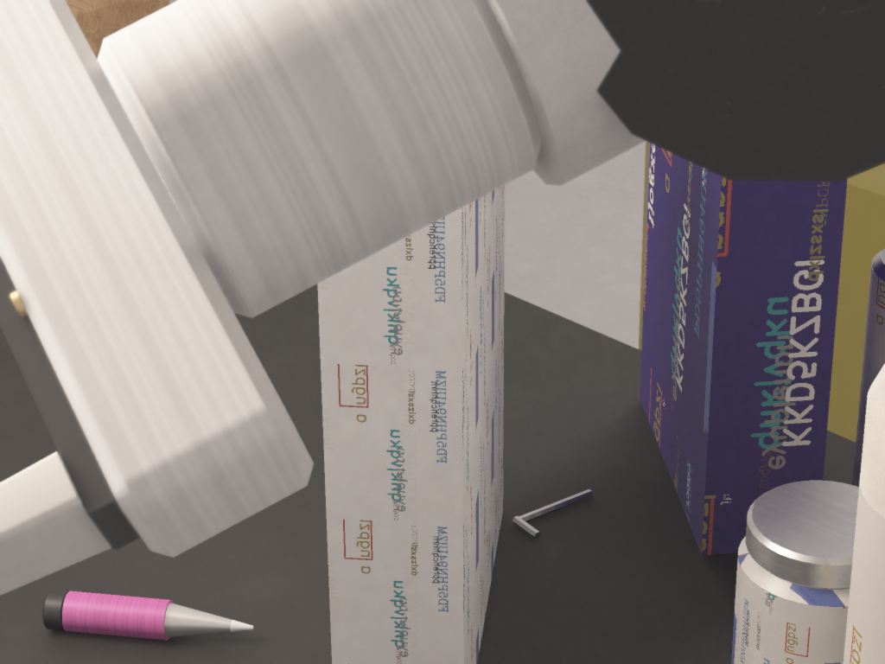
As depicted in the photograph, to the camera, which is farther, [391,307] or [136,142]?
[391,307]

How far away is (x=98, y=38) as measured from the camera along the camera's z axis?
2.706 meters

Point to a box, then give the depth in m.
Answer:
[737, 335], 1.029 m

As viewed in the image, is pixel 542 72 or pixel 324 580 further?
pixel 324 580

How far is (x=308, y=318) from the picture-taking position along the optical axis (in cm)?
131.0

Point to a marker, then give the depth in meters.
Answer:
(130,616), 1.017 meters

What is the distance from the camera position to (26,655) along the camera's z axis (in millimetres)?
1016

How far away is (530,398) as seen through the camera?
1223 millimetres

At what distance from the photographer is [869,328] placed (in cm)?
107.7

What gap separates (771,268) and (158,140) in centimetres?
63.2

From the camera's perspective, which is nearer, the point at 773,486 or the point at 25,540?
the point at 25,540

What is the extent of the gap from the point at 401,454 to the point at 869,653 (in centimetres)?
19.7

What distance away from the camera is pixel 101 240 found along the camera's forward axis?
0.425 metres

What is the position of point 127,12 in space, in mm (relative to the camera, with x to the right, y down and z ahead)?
(-381, -386, 2725)

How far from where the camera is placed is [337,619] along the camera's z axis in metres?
0.935

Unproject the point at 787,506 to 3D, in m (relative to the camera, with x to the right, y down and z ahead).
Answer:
(0.144, 0.073, 0.940)

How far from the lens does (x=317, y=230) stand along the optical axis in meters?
0.427

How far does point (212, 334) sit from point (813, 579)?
0.543m

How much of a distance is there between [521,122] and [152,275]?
2.99 inches
